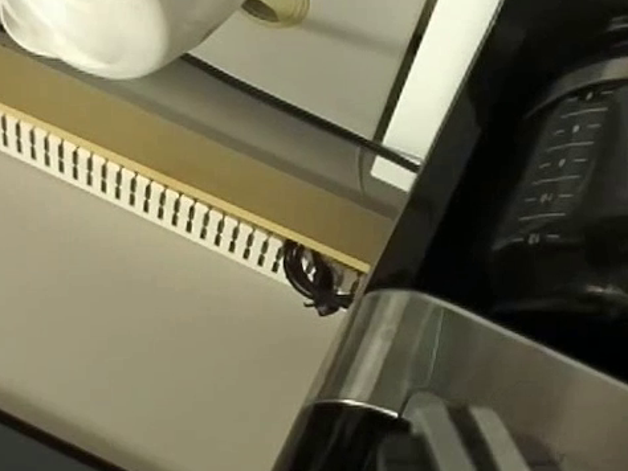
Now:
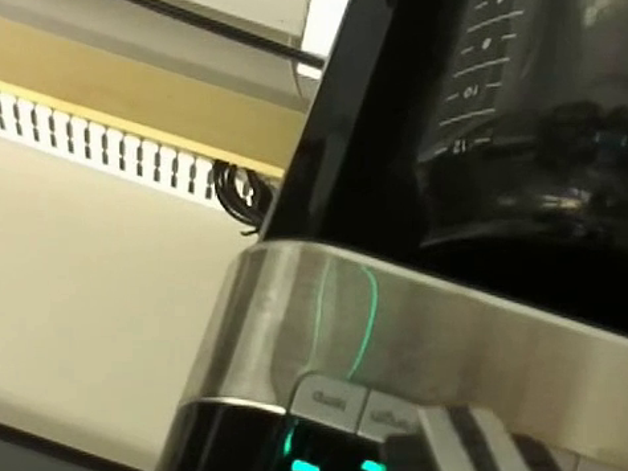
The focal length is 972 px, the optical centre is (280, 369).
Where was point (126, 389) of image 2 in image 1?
[184, 429]
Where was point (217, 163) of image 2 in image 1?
[287, 242]
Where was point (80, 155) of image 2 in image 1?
[167, 222]
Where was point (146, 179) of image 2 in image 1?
[223, 249]
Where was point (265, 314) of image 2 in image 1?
[380, 341]
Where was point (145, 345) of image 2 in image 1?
[205, 393]
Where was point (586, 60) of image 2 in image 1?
out of view
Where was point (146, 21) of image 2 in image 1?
[242, 112]
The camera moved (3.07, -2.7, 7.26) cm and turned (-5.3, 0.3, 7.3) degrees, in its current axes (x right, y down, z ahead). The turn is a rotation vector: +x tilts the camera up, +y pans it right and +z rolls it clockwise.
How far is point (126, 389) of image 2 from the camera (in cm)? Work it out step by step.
In image 1: (184, 429)
Lens distortion: small
Corrected for the turn = (184, 429) rotated by (5.3, -0.3, -7.3) degrees = (182, 351)
Parallax in x = 182 - 126 = 56 px
Pixels from centre = 182 - 280 = -98 px
Depth = (focal length * move right - pixels from centre * move ahead) / parallax = (972 * 3.07 - (-98) * 7.26) / 56 = (2984.04 - (-711.48)) / 56 = 3695.52 / 56 = 66.0 cm
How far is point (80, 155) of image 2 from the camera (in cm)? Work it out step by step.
In image 1: (167, 222)
Lens distortion: small
Corrected for the turn = (167, 222) rotated by (5.3, -0.3, -7.3) degrees = (136, 145)
Parallax in x = 136 - 80 = 56 px
Pixels from centre = 136 - 280 = -144 px
Depth = (focal length * move right - pixels from centre * move ahead) / parallax = (972 * 3.07 - (-144) * 7.26) / 56 = (2984.04 - (-1045.44)) / 56 = 4029.48 / 56 = 72.0 cm
